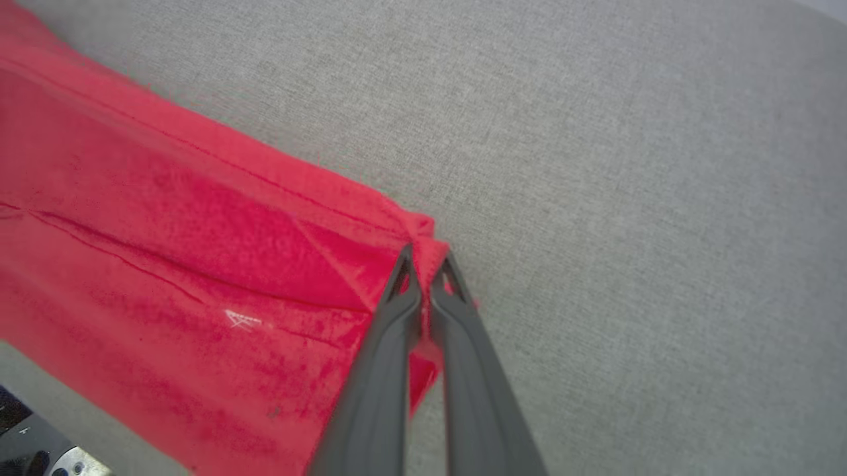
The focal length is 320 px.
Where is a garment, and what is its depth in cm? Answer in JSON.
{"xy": [198, 253], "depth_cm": 16.6}
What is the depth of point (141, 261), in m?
0.167
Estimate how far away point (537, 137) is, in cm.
17.8
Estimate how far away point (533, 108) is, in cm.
18.3
